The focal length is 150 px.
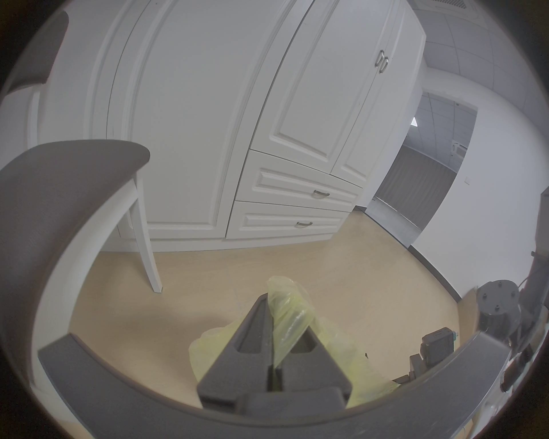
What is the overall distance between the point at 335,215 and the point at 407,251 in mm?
1750

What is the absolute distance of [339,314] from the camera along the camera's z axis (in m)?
0.55

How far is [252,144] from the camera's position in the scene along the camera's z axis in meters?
0.41

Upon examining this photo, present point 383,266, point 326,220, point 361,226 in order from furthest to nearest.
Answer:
point 361,226
point 383,266
point 326,220

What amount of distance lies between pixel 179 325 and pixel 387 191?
23.917ft

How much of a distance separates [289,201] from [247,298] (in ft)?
1.38

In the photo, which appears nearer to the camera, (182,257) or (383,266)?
(182,257)

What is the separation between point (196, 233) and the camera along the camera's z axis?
514 mm

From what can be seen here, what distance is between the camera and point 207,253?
0.59 metres

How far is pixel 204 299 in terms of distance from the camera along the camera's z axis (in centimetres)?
42.8

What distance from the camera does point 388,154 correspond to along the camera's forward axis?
1754 millimetres

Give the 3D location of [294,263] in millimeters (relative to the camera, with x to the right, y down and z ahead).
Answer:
(101, 220, 742)

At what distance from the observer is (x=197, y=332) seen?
0.34 metres

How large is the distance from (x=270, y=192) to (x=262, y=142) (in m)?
0.19

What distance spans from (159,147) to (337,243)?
1159mm

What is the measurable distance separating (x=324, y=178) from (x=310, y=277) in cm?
47.8

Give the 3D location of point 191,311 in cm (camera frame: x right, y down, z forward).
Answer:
(-25.9, 28.4, 37.7)

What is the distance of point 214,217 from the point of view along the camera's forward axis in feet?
1.68

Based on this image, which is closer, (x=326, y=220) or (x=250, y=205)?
(x=250, y=205)

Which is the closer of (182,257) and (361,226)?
(182,257)

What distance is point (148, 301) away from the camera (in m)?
0.34

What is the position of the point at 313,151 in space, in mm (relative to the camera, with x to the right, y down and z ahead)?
(148, -261, 528)

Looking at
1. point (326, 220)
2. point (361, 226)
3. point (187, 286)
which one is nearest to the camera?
point (187, 286)
